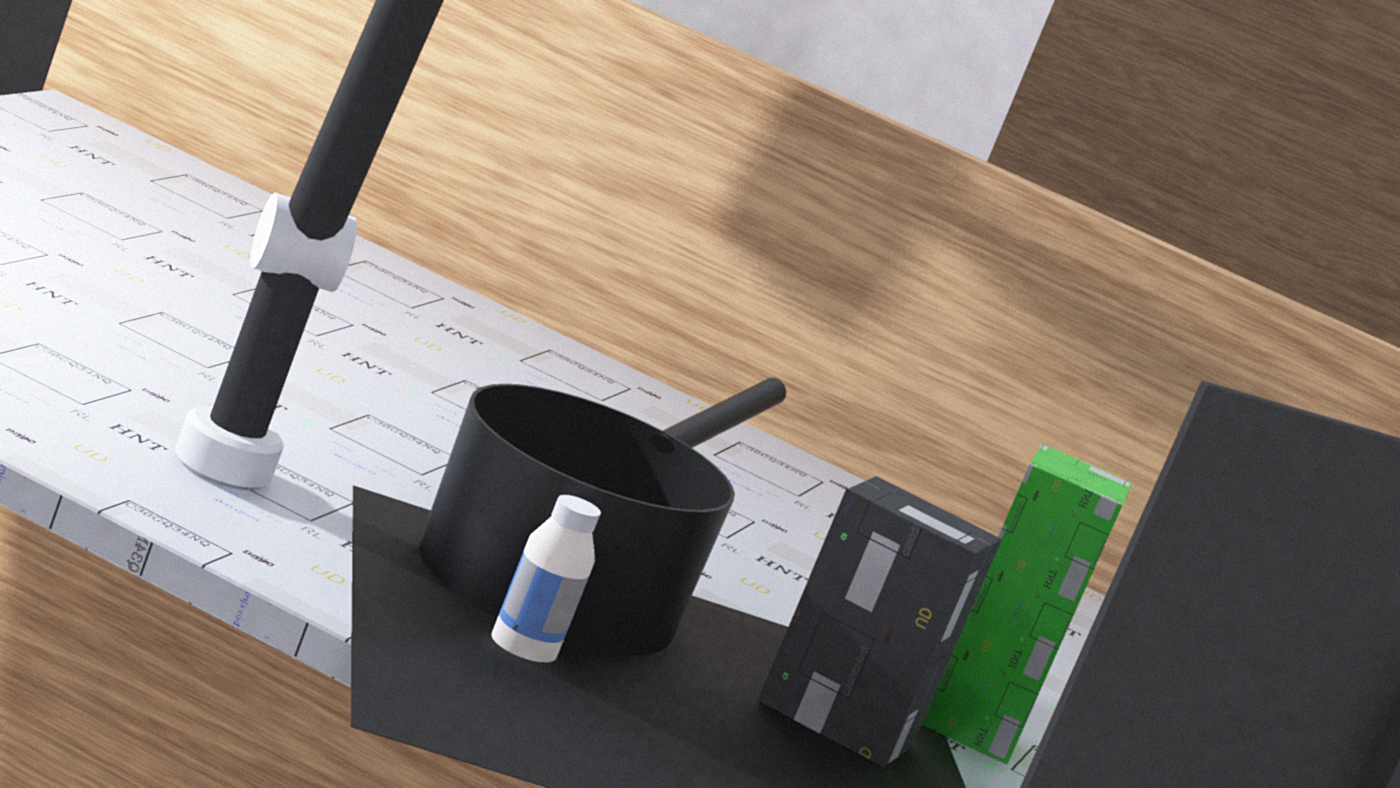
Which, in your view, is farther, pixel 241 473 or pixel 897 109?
pixel 897 109

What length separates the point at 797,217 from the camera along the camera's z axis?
2.914 metres

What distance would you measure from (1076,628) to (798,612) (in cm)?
52.7

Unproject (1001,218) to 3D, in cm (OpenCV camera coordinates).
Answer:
(26.1, -15.2, 285.4)

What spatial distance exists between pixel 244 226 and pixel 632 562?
2.680 ft

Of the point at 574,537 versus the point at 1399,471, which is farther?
the point at 574,537

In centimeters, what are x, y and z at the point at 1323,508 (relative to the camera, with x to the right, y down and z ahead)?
(38.0, 7.0, 201.2)

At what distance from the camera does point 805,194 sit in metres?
2.908

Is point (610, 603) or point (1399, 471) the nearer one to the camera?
point (1399, 471)

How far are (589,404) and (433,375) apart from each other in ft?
1.144

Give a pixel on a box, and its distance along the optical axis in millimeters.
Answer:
[1026, 602], 2351 millimeters

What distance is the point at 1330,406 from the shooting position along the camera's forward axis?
9.135ft

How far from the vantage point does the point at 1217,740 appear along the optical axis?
2055 millimetres

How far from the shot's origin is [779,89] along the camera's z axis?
2.902 metres

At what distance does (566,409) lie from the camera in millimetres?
2418

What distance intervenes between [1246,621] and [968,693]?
383 millimetres

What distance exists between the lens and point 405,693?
208.5 centimetres

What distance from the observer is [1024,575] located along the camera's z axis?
92.43 inches

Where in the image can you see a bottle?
(548,582)
